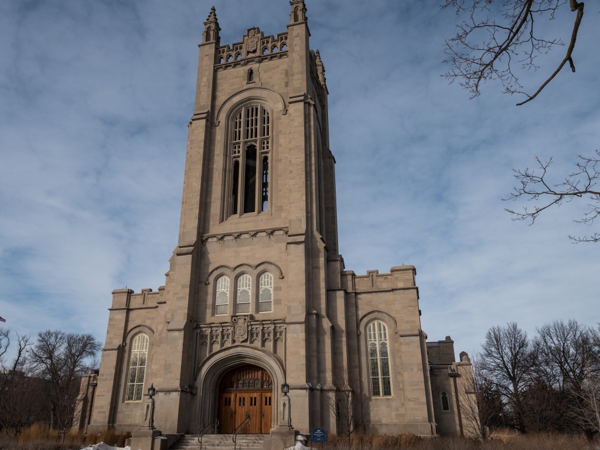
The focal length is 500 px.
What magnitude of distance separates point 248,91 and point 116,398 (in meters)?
20.6

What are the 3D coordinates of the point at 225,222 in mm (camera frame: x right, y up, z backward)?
(-4461, 128, -29720)

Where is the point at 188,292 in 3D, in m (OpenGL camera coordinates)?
(-6.01, -3.62, -26.91)

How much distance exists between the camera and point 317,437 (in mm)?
20939

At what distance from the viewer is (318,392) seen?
24.0 metres

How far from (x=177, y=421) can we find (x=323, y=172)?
20004mm

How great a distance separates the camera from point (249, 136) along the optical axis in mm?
32642

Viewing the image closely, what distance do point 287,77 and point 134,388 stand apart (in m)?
21.5

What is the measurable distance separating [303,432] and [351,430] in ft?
7.73

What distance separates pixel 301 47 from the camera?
111 ft

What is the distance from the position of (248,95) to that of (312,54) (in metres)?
10.2

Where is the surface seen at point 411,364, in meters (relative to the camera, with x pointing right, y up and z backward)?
(5.42, -6.81, -24.83)

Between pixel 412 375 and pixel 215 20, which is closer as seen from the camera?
pixel 412 375

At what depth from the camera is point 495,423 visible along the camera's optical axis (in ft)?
135

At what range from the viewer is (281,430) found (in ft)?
67.0

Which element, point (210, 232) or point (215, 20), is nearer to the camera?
point (210, 232)

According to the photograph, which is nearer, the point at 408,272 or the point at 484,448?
the point at 484,448

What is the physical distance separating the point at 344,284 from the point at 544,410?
20.4 m

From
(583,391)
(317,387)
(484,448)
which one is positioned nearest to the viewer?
(484,448)

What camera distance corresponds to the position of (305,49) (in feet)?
111

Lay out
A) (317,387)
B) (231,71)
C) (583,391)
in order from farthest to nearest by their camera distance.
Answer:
(231,71), (583,391), (317,387)

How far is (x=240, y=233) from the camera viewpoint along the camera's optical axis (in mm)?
28636

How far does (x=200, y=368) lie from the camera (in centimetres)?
2544
